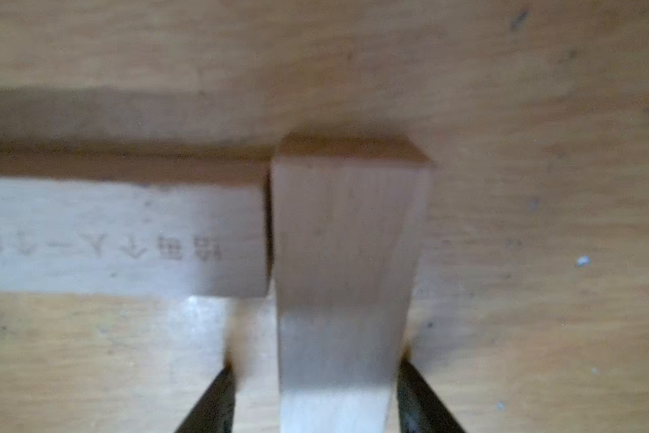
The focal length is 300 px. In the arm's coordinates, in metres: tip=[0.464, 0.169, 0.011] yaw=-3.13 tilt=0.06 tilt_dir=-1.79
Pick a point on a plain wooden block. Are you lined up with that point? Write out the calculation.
Plain wooden block: pixel (116, 225)
Going straight down, the gripper lands at: (308, 383)
Error right in the image ≈ -0.037 m
Error up in the image ≈ 0.058 m
Image right, in the arm's axes = (cos(yaw), sin(yaw)) = (cos(-3.13), sin(-3.13)) = (-1.000, -0.012)
Image up, in the arm's axes = (-sin(yaw), cos(yaw)) = (0.012, -1.000)
Move = error right * image right + error up * image up = -0.037 * (-1.000, -0.012) + 0.058 * (0.012, -1.000) = (0.038, -0.058) m
New position = tip + move = (0.464, 0.169) + (0.038, -0.058) = (0.502, 0.111) m
Length of the move = sqrt(0.038^2 + (-0.058)^2) = 0.069 m
Lined up (within 0.02 m)? 0.069 >= 0.02, so no
